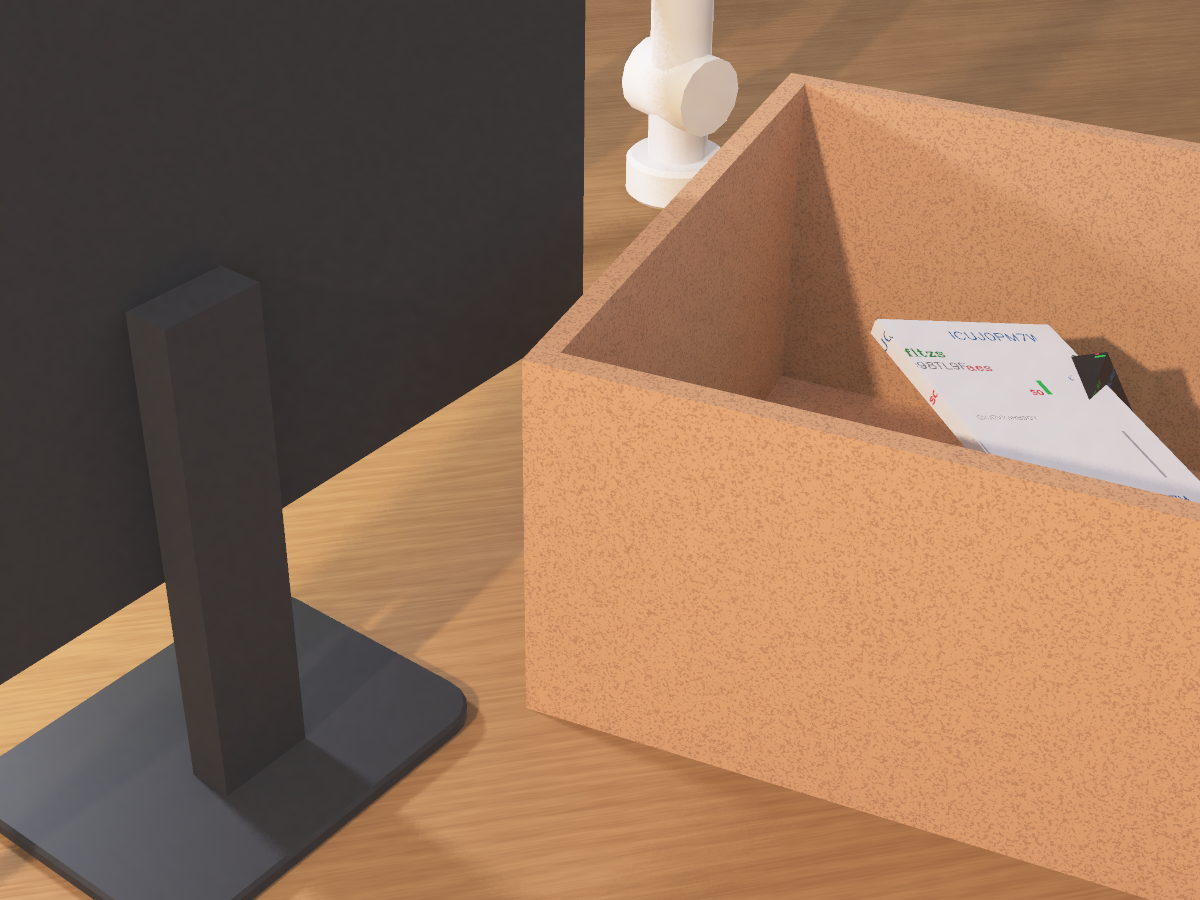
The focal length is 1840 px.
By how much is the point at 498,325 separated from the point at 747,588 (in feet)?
0.74

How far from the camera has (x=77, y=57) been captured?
2.384 feet

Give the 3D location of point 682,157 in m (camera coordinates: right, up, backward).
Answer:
(0.067, 0.239, -1.503)

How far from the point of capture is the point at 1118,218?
3.715ft

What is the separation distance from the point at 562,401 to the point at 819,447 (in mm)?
129

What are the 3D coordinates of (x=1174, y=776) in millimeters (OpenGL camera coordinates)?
(265, -151, -848)

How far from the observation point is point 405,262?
3.074 feet

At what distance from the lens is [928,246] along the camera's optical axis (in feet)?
3.92

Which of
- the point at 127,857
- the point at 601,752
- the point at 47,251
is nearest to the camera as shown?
the point at 47,251

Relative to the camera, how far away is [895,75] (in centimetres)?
176.6

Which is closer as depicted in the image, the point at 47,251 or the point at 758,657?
the point at 47,251

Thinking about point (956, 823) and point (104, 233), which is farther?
point (956, 823)

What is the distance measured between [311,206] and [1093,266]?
53.1cm

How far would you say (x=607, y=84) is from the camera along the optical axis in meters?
1.74

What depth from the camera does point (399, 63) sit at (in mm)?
881

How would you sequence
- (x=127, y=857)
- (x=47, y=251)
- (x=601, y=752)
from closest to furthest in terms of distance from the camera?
(x=47, y=251), (x=127, y=857), (x=601, y=752)

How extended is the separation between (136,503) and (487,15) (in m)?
0.30

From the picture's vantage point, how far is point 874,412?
4.110 ft

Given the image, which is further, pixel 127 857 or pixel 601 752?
pixel 601 752

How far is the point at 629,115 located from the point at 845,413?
20.84 inches

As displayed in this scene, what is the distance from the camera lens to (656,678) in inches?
37.43

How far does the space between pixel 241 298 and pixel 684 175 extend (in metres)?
0.74

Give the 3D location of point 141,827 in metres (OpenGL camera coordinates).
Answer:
(-0.227, -0.187, -0.909)
